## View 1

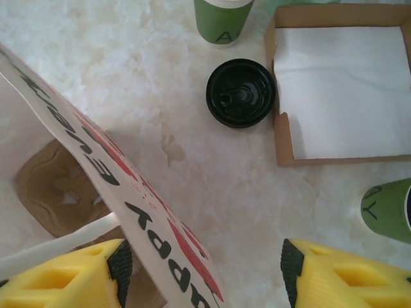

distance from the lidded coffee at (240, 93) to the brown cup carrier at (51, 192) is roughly 26.9 centimetres
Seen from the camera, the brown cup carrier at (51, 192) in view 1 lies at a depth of 30.0 centimetres.
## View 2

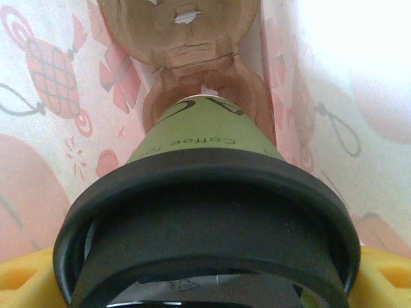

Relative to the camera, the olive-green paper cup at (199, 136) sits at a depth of 7.8 centimetres.
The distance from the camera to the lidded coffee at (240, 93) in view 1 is 34.3 centimetres.
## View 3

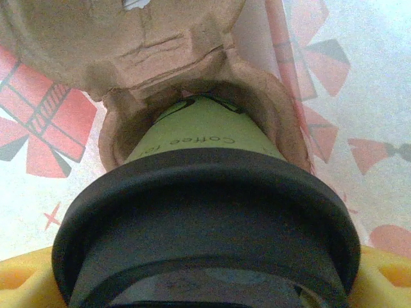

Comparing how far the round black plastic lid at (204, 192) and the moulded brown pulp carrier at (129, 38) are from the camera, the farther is the moulded brown pulp carrier.
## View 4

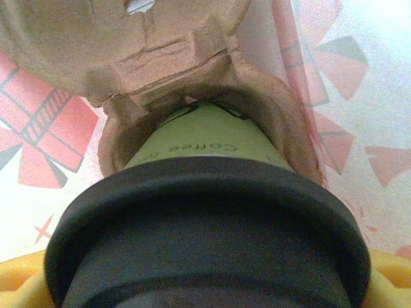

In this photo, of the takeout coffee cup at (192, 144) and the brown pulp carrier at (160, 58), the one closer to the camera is the takeout coffee cup.
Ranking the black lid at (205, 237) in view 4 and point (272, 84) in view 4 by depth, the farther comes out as point (272, 84) in view 4.
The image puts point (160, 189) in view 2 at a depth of 6.2 centimetres.
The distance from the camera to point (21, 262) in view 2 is 7.3 centimetres.
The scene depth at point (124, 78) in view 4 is 11.1 centimetres.
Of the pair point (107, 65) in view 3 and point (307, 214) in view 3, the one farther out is point (107, 65) in view 3.
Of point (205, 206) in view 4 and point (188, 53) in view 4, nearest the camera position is point (205, 206) in view 4.
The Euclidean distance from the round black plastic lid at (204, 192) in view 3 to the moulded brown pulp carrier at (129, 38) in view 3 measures 9.6 centimetres.
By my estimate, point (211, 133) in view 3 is 7.8 centimetres from the camera.
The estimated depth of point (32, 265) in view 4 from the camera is 7.2 centimetres.
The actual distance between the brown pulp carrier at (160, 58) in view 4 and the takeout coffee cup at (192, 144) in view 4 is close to 5.5 centimetres.
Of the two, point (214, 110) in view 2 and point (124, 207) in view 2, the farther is point (214, 110) in view 2.
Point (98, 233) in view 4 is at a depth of 6.1 centimetres.
